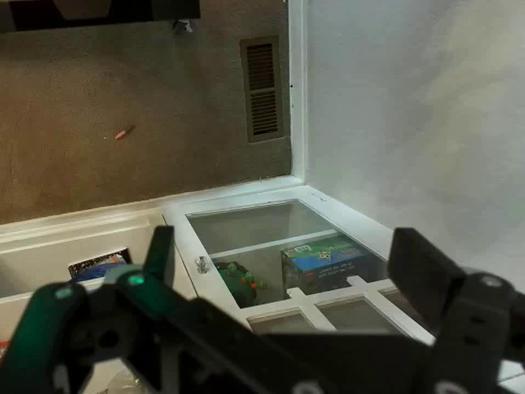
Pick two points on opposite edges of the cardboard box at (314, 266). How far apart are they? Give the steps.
Actual size ≈ 22.6 cm
Edges: (282, 273), (372, 254)
Size in the image = √((372 - 282)² + (273 - 254)²) = 92 px
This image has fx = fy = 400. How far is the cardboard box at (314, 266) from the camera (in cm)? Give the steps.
Distance = focal length · actual size / size in the image = 400 · 22.6 / 92 = 98.3 cm
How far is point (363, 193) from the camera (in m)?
1.13
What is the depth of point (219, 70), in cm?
129.1
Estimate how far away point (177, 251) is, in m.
1.01
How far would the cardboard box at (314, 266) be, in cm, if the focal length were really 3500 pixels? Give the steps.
Distance = focal length · actual size / size in the image = 3500 · 22.6 / 92 = 859.8 cm
